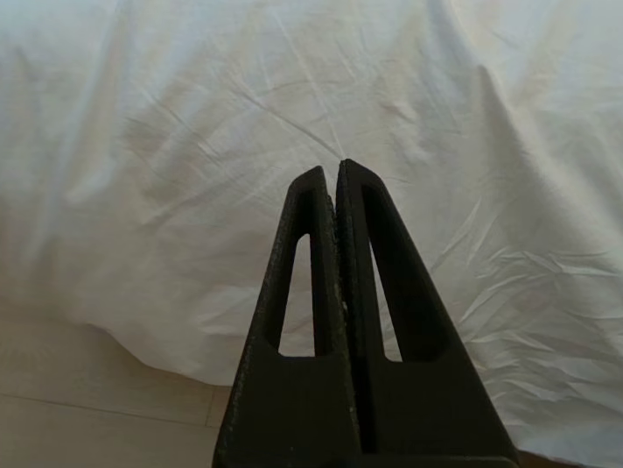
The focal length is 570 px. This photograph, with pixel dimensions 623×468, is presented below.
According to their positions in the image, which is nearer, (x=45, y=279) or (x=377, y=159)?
(x=377, y=159)

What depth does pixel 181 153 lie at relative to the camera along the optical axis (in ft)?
1.570

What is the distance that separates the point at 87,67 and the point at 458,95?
30.5 cm

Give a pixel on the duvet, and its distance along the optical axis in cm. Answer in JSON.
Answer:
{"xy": [333, 60], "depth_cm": 44.3}

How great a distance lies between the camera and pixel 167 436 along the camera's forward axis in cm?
82.0

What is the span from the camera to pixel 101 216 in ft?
1.683

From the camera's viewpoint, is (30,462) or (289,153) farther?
(30,462)

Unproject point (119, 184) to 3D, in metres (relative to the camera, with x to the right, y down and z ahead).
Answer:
(-0.170, -0.044, 0.497)

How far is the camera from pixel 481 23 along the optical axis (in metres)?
0.429

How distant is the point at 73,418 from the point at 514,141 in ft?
2.401

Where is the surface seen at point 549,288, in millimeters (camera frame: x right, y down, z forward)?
(193, 44, 475)

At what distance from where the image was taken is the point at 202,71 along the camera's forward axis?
0.455 metres

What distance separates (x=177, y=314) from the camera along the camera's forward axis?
0.588m

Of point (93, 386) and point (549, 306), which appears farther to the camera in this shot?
point (93, 386)

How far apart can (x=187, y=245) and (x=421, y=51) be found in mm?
268

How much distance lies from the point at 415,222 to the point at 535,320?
0.463ft

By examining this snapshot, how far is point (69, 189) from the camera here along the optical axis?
1.650 ft

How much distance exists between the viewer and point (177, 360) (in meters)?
0.628
